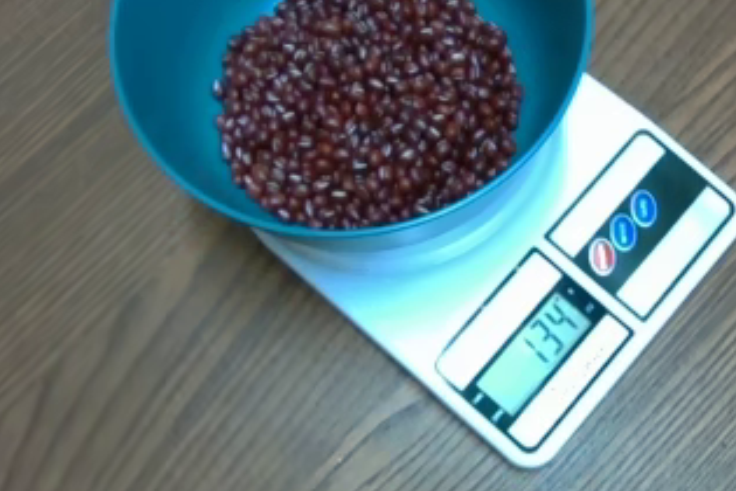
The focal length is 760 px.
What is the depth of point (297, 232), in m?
0.239
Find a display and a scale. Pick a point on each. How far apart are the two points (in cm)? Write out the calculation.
Display: at (540, 347), depth: about 31.4 cm
Scale: at (519, 307), depth: about 31.6 cm
Offset across the image: about 1.8 cm
Depth offset = 31.6 - 31.4 = 0.2 cm
Straight-line distance = sqrt(offset across the image^2 + depth offset^2) = sqrt(1.8^2 + 0.2^2) = 1.8 cm
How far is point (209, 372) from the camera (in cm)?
33.4
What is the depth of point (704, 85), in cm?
36.1
